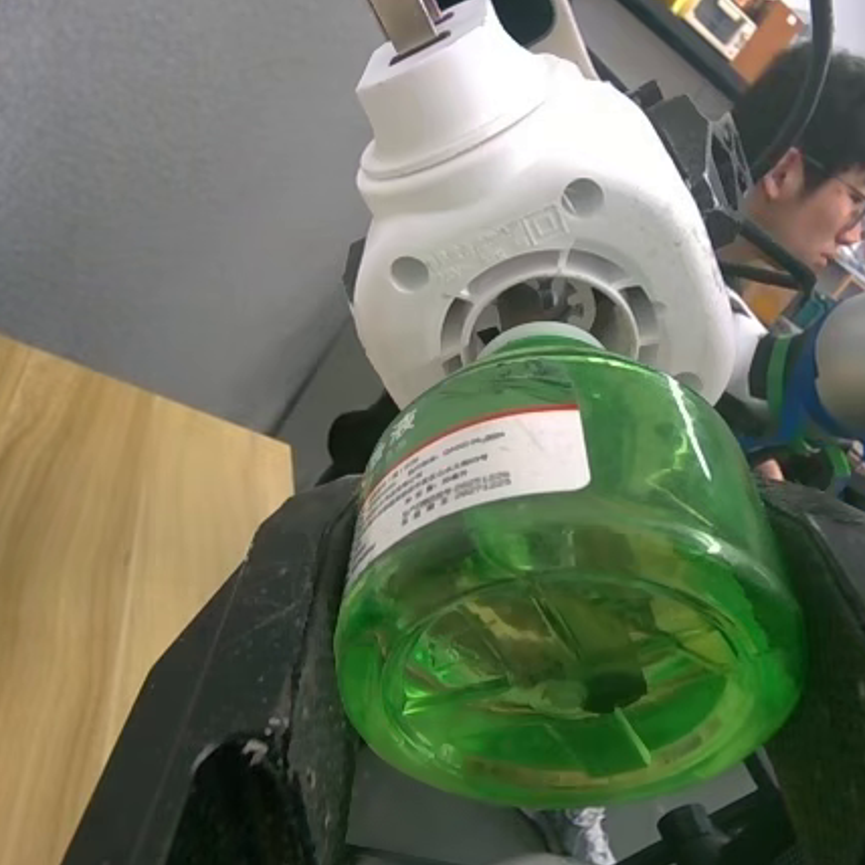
### I'm about to grab the green bottle. How wide is it? Measure in centimetres. Answer in JSON.
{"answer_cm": 4.1}

